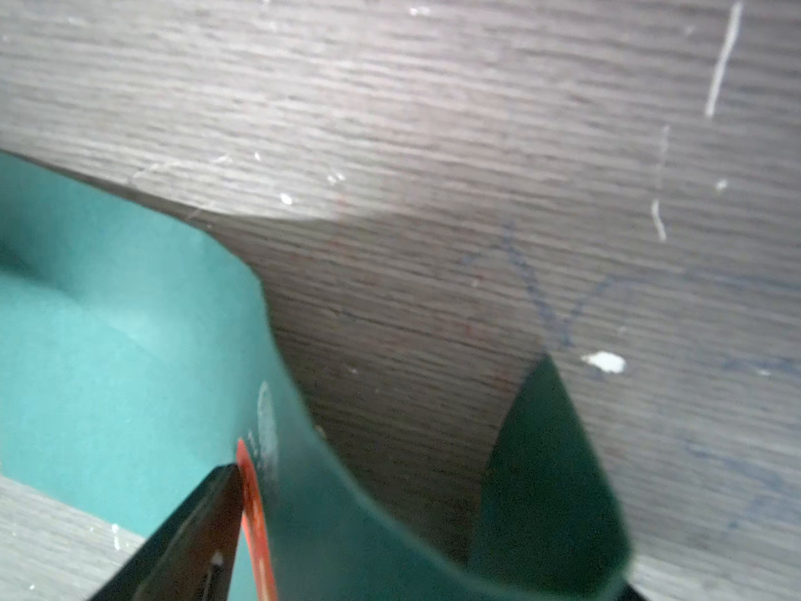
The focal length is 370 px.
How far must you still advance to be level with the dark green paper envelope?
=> 1.9 centimeters
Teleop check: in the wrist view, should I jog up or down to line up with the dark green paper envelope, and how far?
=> 1.8 centimeters up
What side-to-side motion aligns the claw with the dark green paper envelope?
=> 6.7 centimeters left
